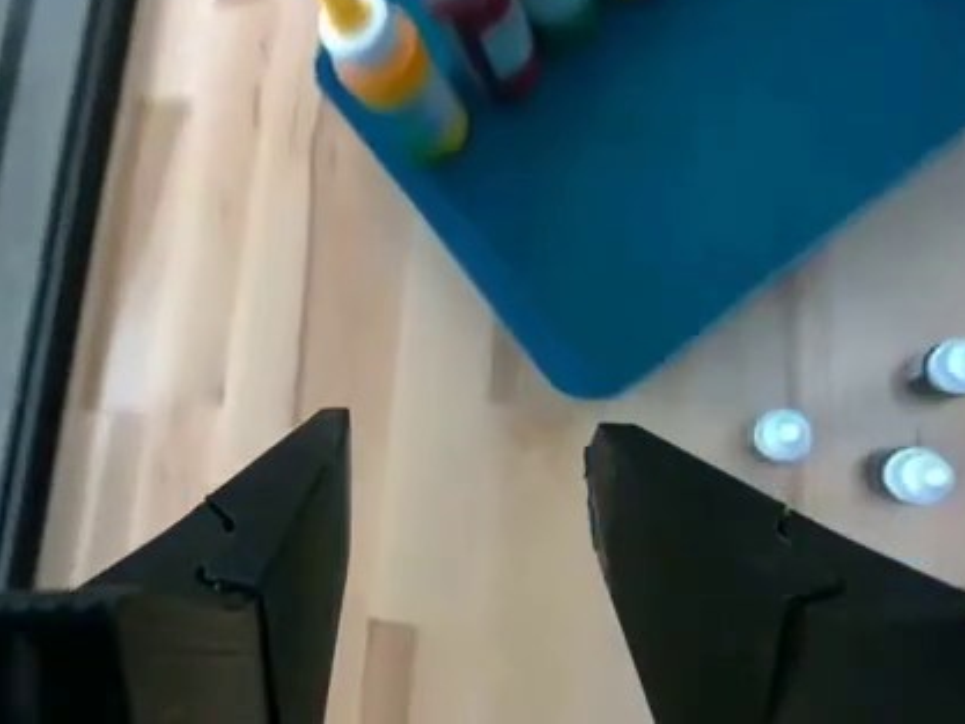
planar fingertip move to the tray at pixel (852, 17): 167 mm to the right, then 66 mm up.
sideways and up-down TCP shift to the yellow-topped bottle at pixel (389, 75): 18 mm to the left, then 44 mm up.
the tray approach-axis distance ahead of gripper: 224 mm.
